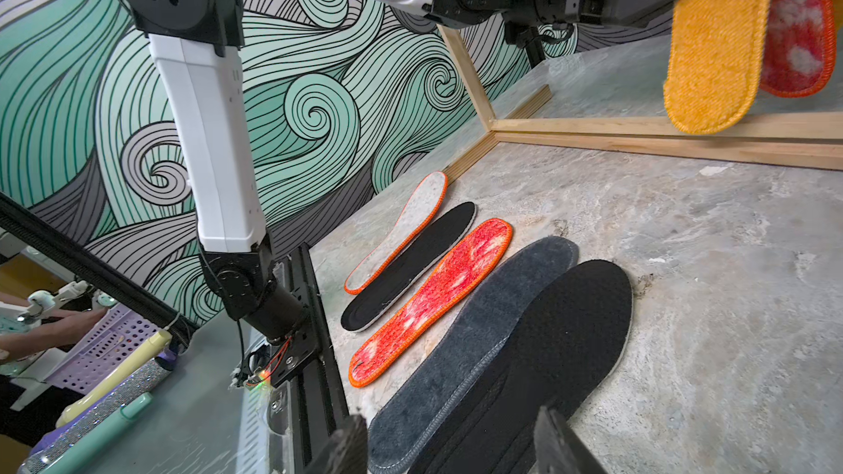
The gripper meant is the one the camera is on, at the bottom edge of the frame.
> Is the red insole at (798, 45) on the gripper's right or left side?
That's right.
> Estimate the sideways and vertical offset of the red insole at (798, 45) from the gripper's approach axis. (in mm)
It's 271 mm right and 125 mm up in the gripper's frame.
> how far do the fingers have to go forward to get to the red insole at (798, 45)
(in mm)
Around 231 mm forward.
